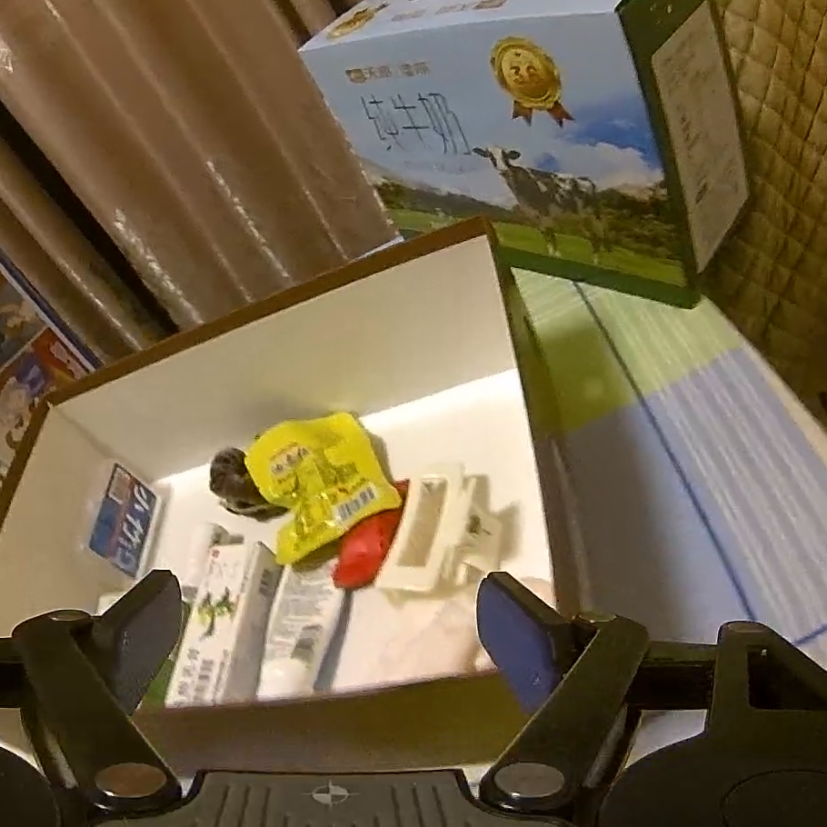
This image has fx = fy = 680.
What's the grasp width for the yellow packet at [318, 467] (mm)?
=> About 72 mm.
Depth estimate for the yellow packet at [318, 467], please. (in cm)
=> That's 41.5 cm.
